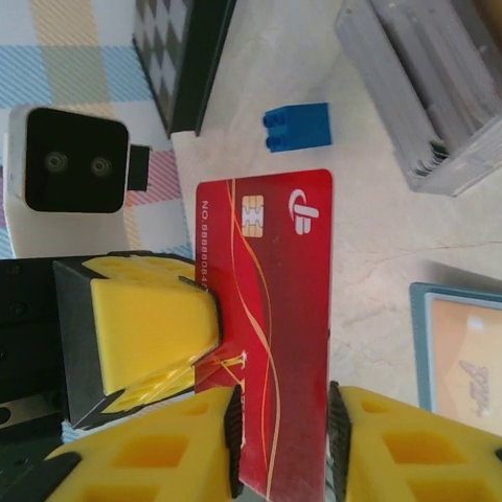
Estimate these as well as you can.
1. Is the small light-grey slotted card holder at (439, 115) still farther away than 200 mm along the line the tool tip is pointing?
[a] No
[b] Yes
a
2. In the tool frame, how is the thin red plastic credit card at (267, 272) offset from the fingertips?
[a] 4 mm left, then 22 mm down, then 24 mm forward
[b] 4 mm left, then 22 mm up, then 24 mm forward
b
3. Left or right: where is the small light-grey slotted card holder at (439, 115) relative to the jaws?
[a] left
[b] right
b
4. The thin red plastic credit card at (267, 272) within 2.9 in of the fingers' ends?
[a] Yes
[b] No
a
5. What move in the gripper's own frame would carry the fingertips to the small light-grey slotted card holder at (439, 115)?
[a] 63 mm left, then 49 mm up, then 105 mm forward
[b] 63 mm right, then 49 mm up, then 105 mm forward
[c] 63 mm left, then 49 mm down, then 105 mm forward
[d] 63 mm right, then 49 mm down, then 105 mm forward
b
